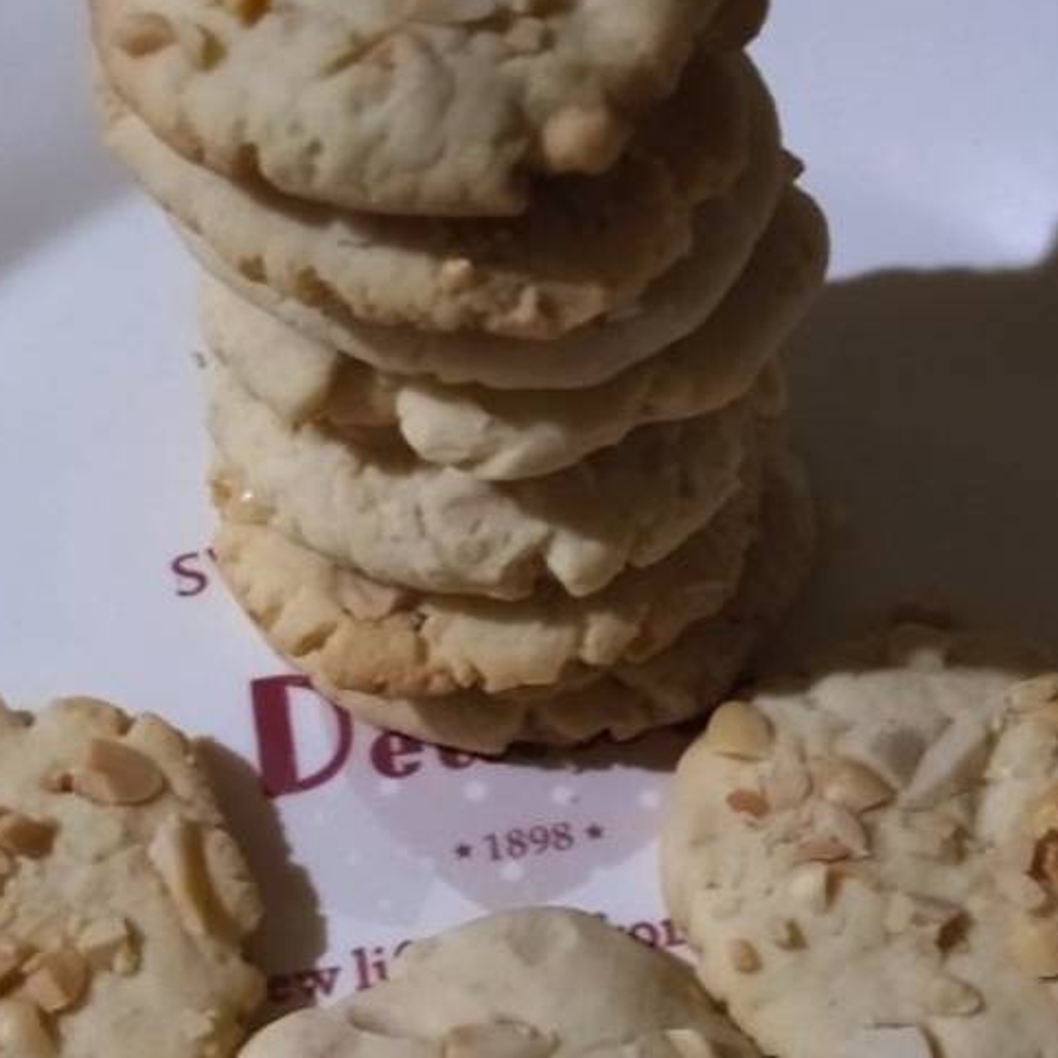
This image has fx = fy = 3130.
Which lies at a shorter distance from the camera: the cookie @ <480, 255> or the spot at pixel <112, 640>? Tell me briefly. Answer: The cookie @ <480, 255>.
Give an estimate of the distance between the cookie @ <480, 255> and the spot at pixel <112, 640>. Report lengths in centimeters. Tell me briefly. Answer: Around 9.5 cm, point to point.
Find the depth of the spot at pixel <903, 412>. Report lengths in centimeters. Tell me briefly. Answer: About 38.7 cm from the camera.
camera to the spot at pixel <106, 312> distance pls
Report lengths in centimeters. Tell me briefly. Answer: 39.6 cm, roughly.
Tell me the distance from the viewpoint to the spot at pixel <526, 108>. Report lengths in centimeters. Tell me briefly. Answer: 29.1 cm.
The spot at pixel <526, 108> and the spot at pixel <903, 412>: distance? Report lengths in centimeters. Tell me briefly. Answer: Just about 10.9 cm.
